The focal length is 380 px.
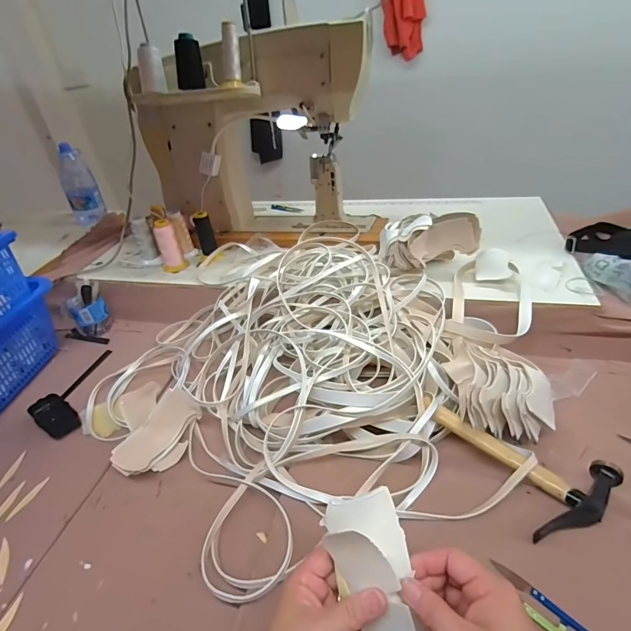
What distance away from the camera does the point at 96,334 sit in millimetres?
893

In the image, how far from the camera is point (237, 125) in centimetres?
92.7

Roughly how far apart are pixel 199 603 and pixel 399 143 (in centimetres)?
196.2

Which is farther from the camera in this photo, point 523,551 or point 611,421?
point 611,421

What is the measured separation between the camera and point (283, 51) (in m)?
0.792

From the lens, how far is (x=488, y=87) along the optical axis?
5.382 feet

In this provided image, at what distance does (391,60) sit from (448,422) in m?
1.773

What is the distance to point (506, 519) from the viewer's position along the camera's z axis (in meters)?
0.449

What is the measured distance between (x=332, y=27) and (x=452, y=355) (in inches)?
26.48

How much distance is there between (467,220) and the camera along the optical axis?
727 mm

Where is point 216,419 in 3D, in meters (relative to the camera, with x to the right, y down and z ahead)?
(-0.172, 0.180, 0.663)

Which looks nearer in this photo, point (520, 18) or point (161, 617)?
point (161, 617)

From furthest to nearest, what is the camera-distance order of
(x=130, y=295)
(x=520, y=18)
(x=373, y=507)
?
(x=520, y=18) > (x=130, y=295) > (x=373, y=507)

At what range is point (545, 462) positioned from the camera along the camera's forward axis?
535 millimetres

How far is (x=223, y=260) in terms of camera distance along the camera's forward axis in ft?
3.014

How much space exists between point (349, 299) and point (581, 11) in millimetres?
1585

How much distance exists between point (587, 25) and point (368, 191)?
104.0 centimetres

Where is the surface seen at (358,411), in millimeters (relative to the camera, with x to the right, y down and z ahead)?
(60, 133, 534)

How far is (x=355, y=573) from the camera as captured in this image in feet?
0.989

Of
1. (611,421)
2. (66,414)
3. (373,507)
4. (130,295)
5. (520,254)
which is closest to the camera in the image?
(373,507)

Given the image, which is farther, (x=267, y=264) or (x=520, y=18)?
(x=520, y=18)

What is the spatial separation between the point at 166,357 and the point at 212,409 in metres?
0.205

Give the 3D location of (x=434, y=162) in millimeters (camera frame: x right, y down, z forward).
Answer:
(586, -750, 1881)
